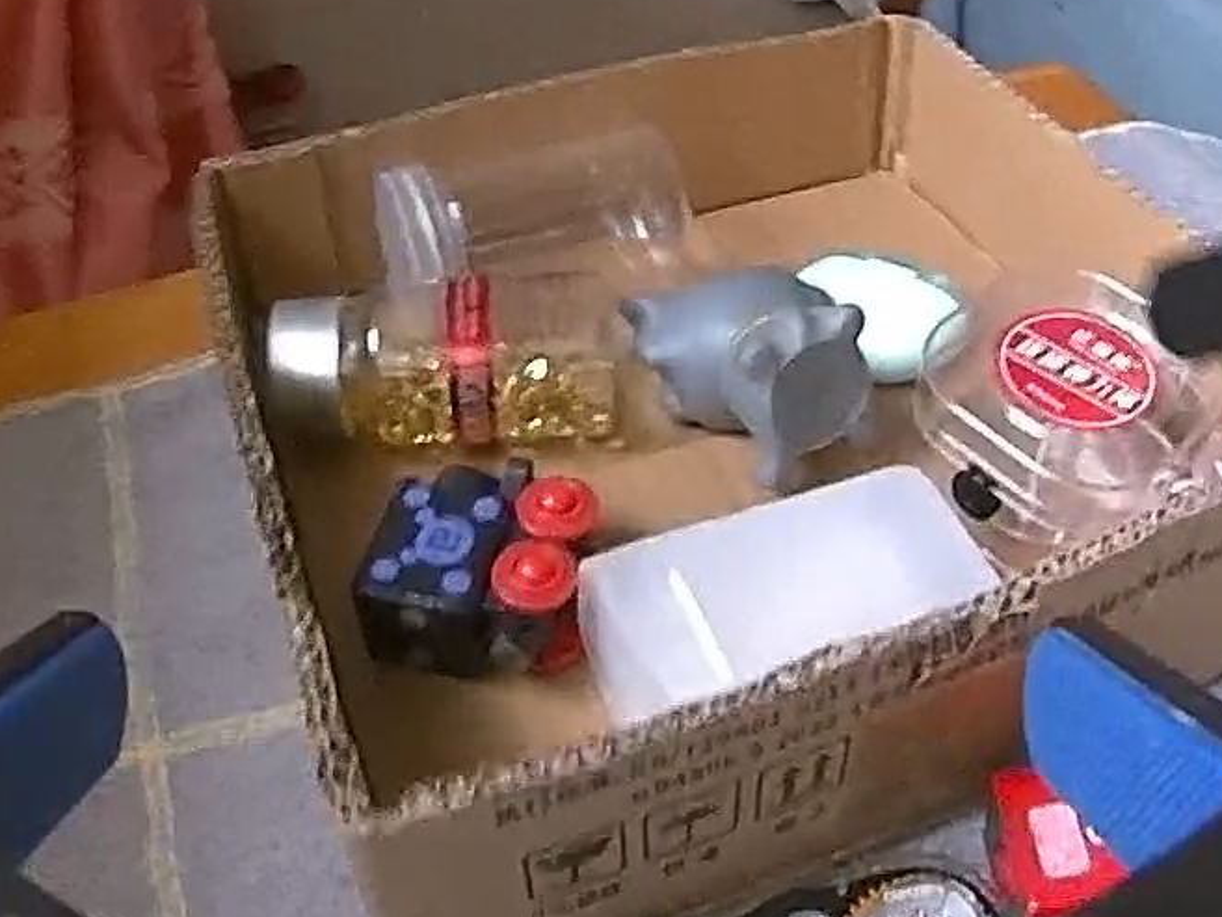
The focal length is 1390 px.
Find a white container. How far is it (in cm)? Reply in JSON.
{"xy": [782, 614], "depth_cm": 28.0}
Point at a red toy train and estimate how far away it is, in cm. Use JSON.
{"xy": [1042, 850], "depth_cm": 26.1}
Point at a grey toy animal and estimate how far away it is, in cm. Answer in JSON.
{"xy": [763, 363], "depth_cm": 33.8}
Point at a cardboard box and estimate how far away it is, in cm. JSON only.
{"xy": [1191, 562], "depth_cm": 27.2}
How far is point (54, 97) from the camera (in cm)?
82.5
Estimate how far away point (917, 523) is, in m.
0.300
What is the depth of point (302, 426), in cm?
37.0
